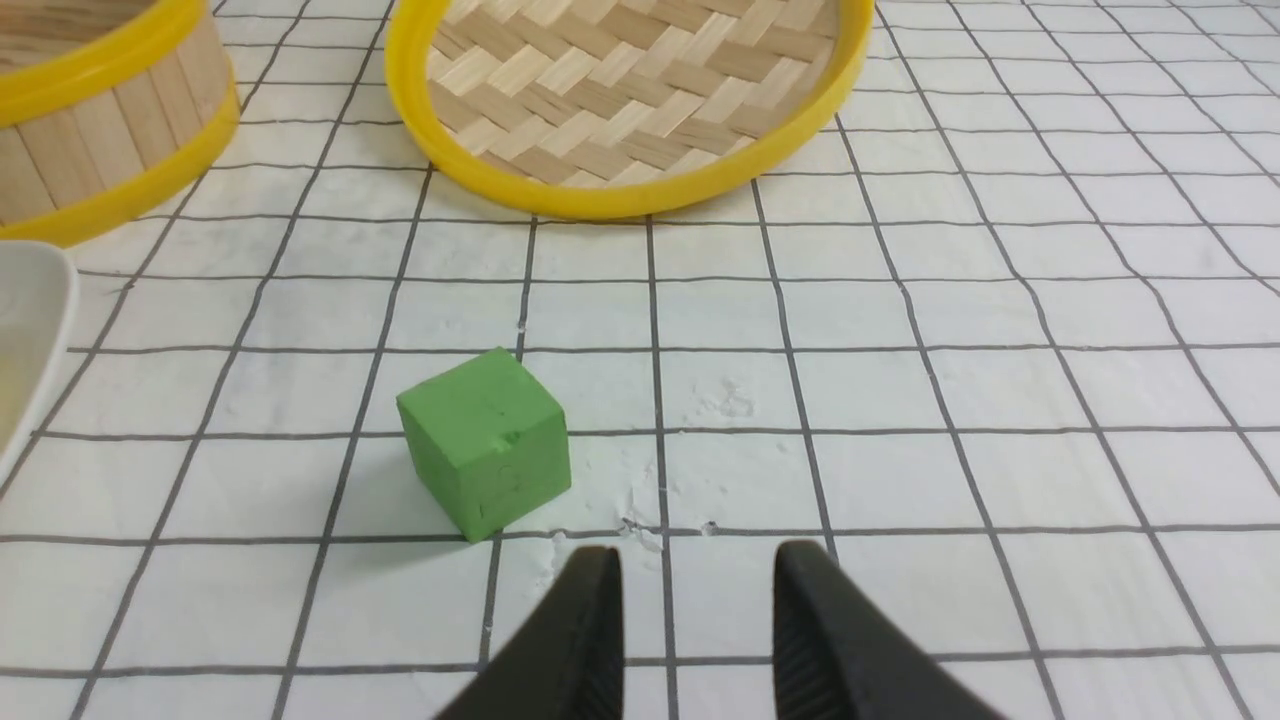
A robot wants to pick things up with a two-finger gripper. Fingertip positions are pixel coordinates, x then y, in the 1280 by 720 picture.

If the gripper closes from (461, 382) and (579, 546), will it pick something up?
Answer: Yes

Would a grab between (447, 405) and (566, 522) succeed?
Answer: Yes

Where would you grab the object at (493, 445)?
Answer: [[384, 466], [571, 511]]

